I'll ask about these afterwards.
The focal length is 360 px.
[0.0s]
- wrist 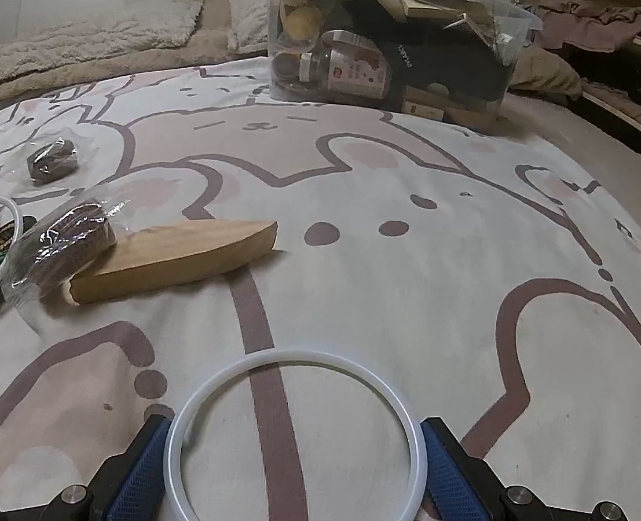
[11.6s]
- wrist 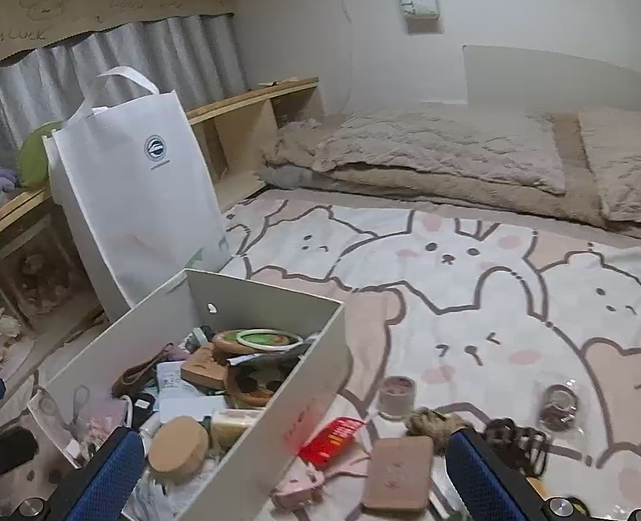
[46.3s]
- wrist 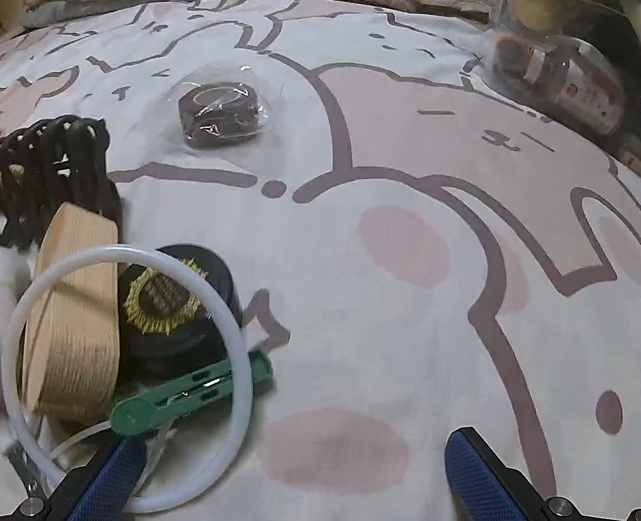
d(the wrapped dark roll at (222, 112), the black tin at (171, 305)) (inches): 5
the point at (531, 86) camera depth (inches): 12
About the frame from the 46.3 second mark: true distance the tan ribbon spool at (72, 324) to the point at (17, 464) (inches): 3
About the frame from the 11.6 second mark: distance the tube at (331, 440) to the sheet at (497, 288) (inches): 15
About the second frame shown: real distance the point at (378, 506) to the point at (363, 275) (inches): 16
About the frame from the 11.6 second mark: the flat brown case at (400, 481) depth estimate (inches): 11
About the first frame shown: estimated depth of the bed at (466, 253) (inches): 8
